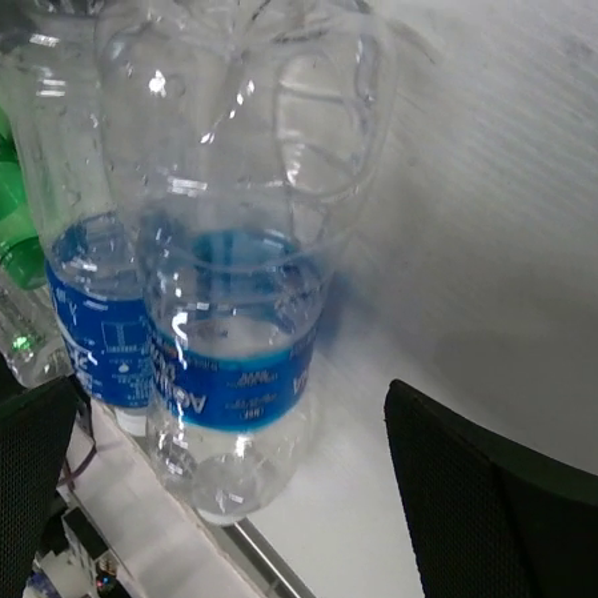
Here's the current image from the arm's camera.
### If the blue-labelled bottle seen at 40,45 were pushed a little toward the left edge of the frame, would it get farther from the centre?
yes

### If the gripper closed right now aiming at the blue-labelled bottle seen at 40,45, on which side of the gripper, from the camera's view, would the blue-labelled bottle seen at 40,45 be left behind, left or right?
left

